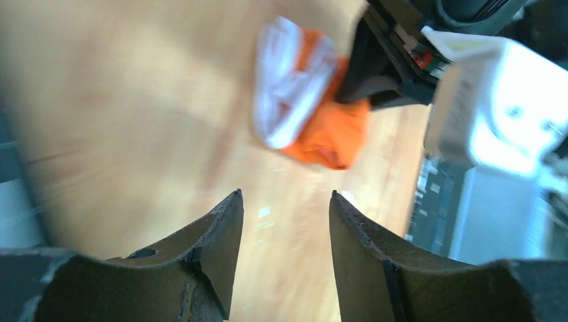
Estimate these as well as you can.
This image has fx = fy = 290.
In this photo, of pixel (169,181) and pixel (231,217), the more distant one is pixel (169,181).
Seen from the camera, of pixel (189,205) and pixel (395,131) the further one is pixel (395,131).
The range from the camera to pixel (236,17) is 23.4 cm.
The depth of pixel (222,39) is 22.9 cm.
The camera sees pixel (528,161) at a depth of 11.4 cm.
